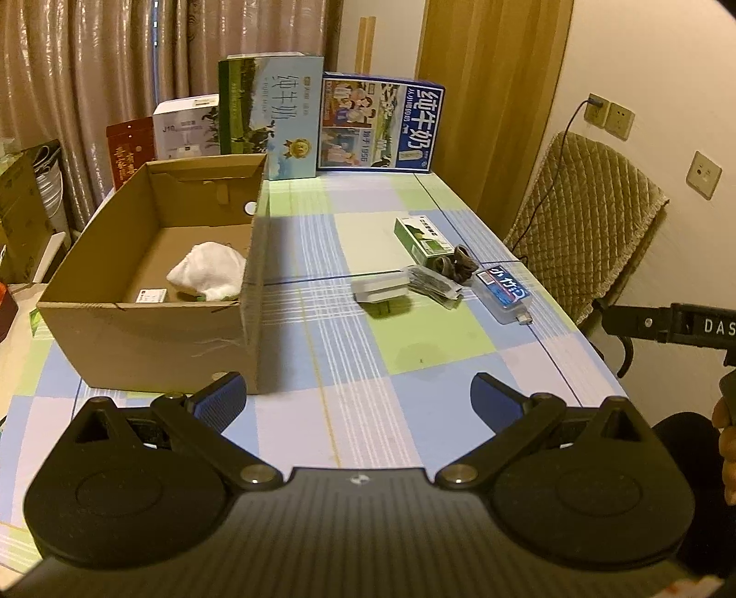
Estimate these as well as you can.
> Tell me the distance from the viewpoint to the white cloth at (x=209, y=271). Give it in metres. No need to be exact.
About 0.40 metres
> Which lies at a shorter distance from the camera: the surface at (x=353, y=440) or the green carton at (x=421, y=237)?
The surface at (x=353, y=440)
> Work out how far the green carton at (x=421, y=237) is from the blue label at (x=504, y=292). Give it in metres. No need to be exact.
About 0.16 metres
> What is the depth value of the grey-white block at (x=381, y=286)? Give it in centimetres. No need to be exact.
About 41 centimetres
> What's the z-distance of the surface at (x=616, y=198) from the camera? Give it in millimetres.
About 685 millimetres
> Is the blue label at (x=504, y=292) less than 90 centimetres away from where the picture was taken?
Yes
